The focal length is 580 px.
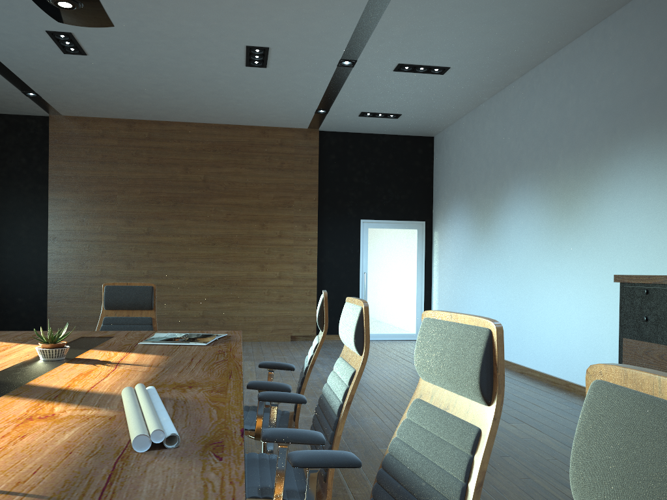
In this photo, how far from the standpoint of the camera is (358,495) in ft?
10.4

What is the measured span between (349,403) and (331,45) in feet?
17.1

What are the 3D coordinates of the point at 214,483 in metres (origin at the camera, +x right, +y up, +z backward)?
(-0.24, -0.42, -1.16)

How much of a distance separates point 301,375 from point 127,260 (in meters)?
7.37

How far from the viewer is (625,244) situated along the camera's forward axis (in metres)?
5.26

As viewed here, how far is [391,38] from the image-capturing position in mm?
6137

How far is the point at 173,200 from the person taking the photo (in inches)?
382

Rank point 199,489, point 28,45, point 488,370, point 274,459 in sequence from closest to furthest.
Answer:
point 199,489
point 488,370
point 274,459
point 28,45

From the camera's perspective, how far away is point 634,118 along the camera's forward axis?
5.16 meters

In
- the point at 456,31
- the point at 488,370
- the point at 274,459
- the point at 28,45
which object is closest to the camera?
the point at 488,370

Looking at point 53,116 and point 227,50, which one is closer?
point 227,50

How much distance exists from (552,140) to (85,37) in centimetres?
526

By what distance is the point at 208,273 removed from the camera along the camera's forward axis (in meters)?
9.81

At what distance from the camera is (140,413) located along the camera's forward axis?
156cm

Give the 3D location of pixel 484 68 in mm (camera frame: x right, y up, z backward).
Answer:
(1836, 2523, -6996)

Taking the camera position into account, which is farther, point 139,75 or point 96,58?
point 139,75

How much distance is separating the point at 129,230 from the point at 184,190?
3.66 feet

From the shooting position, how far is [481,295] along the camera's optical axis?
8.37 meters

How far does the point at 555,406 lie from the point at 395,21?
13.2ft

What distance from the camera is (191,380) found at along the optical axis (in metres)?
2.24

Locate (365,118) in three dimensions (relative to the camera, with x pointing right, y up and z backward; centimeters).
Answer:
(51, 256, -936)

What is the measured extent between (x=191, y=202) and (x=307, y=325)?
291cm

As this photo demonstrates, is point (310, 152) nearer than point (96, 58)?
No
